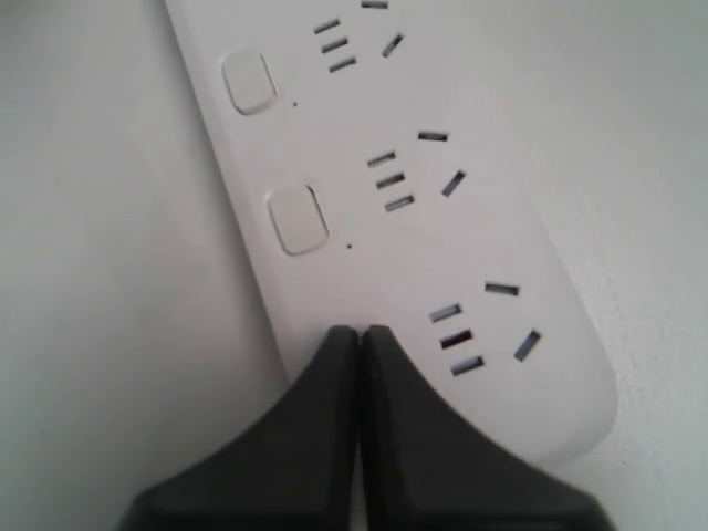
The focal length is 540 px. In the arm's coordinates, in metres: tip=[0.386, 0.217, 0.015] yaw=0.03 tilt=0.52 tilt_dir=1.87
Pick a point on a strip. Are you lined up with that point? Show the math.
Strip: at (487, 232)
Spot straight below the gripper: (375, 379)
Offset right in the picture ≈ 0.028 m
Offset up in the picture ≈ 0.039 m
Picture right, in the arm's axes = (cos(yaw), sin(yaw)) = (cos(0.03), sin(0.03)) = (1.000, 0.030)
Picture up, in the arm's axes = (-sin(yaw), cos(yaw)) = (-0.030, 1.000)
Move = offset right · picture right + offset up · picture up = 0.028 · (1.000, 0.030) + 0.039 · (-0.030, 1.000) = (0.027, 0.040) m
Target = tip + move = (0.386, 0.217) + (0.027, 0.040) = (0.413, 0.257) m
Length of the move = √(0.027² + 0.040²) = 0.048 m
Lined up (within 0.02 m)? 0.048 ≥ 0.02, so no
